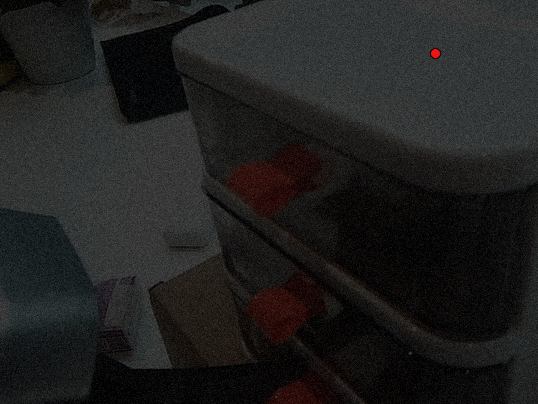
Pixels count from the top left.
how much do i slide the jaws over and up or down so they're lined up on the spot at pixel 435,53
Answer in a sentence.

Before approaching the spot at pixel 435,53, the arm must first move 57 mm to the right and 34 mm up.

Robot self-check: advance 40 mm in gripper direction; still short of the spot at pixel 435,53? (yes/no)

Yes.

